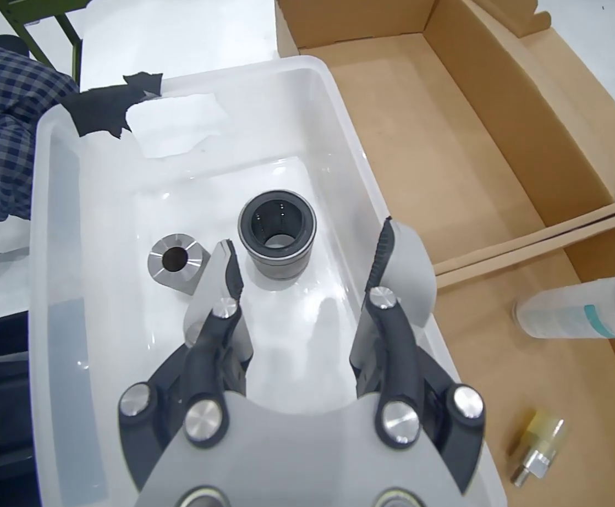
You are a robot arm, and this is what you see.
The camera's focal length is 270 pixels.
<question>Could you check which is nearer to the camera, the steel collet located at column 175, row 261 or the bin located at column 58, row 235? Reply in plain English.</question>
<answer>The steel collet located at column 175, row 261 and the bin located at column 58, row 235 differ in depth, and the closer of them is the bin.</answer>
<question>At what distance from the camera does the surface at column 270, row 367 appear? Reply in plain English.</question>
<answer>Measured from the camera, the surface at column 270, row 367 is 21.6 cm away.</answer>
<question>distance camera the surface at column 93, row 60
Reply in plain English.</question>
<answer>In camera coordinates, the surface at column 93, row 60 has a depth of 30.2 cm.</answer>
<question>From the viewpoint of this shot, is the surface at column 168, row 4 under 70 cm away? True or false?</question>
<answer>True</answer>
